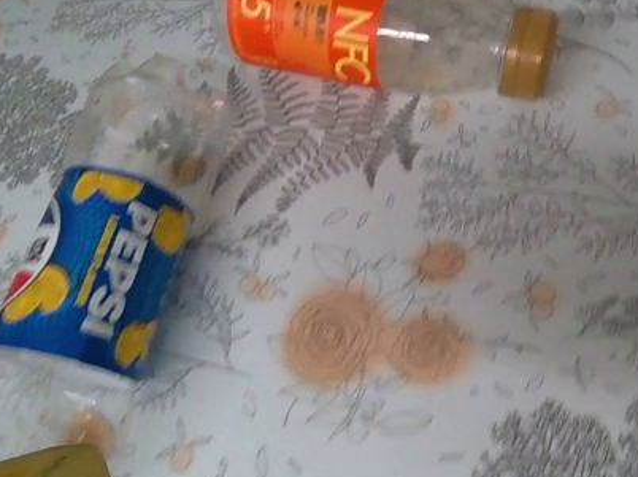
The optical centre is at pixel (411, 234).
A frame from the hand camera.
### What is the vector from the point where the gripper's fingertips close together to the label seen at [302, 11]? Camera axes: x right, y up, z backward. Unit: millimetres.
[-50, 135, -183]

